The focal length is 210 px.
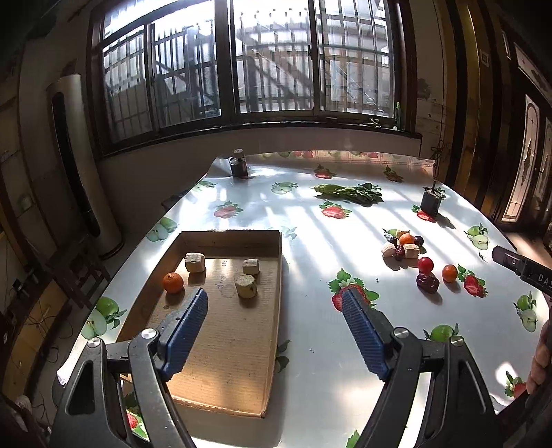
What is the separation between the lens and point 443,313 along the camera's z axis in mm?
237

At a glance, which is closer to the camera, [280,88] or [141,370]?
[141,370]

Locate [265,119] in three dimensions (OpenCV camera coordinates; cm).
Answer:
(-6.8, -79.0, 133.6)

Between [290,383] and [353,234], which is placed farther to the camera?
[353,234]

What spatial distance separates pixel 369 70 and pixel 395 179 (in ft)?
3.372

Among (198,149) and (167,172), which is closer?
(198,149)

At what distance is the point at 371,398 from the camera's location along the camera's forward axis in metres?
0.167

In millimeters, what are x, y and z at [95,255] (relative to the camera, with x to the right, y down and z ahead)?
(-1344, 177, 1155)

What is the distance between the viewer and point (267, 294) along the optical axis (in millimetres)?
308

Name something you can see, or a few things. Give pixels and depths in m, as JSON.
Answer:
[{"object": "table", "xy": [311, 241], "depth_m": 0.409}, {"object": "cardboard tray", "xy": [273, 348], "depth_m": 0.216}]

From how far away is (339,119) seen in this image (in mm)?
1243

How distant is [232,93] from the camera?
125.3 centimetres

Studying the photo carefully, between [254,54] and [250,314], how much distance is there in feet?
5.145

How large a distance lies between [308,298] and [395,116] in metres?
1.526

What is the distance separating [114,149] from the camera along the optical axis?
1.446 metres

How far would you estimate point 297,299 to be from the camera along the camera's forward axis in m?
0.300

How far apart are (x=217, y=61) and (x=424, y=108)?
4.948 ft

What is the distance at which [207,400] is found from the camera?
0.175 meters
